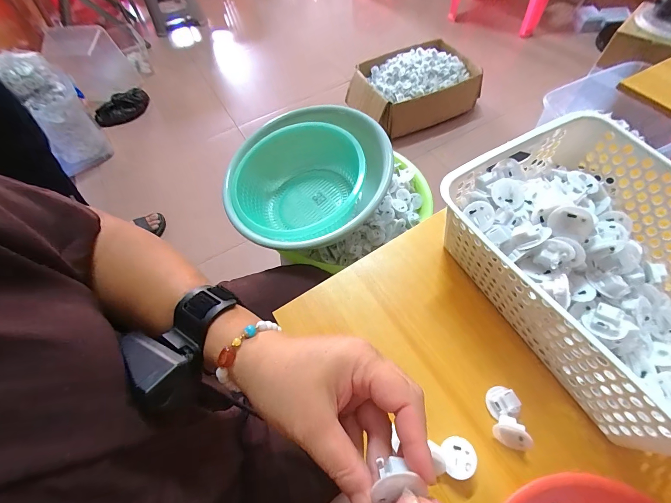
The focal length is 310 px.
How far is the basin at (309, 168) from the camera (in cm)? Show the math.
Endpoints: (224, 178), (391, 178)
Actual span ≈ 29.7 cm
Span in pixels = 391 - 224 = 167 px
Depth = focal length · actual span / span in pixels = 310 · 29.7 / 167 = 55.1 cm
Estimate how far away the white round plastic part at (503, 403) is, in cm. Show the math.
Endpoints: (485, 403), (521, 403)
Actual span ≈ 3.7 cm
Span in pixels = 521 - 485 = 36 px
Depth = focal length · actual span / span in pixels = 310 · 3.7 / 36 = 31.9 cm
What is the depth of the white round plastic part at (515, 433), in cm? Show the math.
Endpoints: (497, 422), (531, 448)
Actual span ≈ 4.1 cm
Span in pixels = √((531 - 497)² + (448 - 422)²) = 43 px
Depth = focal length · actual span / span in pixels = 310 · 4.1 / 43 = 29.6 cm
